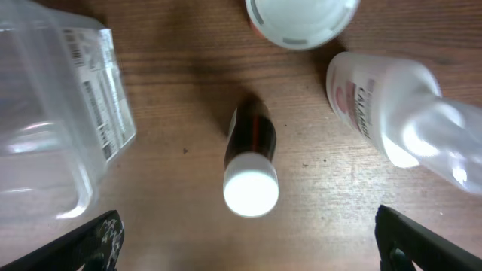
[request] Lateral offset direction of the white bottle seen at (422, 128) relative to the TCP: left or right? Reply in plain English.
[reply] To line up with the white bottle seen at (422, 128), the gripper must shift right.
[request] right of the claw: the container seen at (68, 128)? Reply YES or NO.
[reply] NO
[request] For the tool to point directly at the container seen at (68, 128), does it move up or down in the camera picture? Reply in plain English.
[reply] To be aimed dead at the container seen at (68, 128), I should move in my camera view up.
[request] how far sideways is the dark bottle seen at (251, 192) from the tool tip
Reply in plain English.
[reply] In the left-right direction, the dark bottle seen at (251, 192) is displaced from the claw by 7 mm to the right.
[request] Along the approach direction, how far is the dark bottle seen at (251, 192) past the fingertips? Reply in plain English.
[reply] The approach-axis offset between the TCP and the dark bottle seen at (251, 192) is 30 mm.
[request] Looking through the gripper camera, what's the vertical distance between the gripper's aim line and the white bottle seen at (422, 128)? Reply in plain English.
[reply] To bring the jaws onto the white bottle seen at (422, 128) vertically in the wrist view, the gripper should travel 29 mm up.
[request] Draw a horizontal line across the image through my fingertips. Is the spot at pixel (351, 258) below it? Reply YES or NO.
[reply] YES.
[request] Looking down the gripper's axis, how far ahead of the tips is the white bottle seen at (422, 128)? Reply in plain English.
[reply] The gripper's remaining advance to be level with the white bottle seen at (422, 128) is 27 mm.
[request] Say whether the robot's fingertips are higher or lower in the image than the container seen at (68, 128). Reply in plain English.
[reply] In the image, the robot's fingertips appear lower than the container seen at (68, 128).
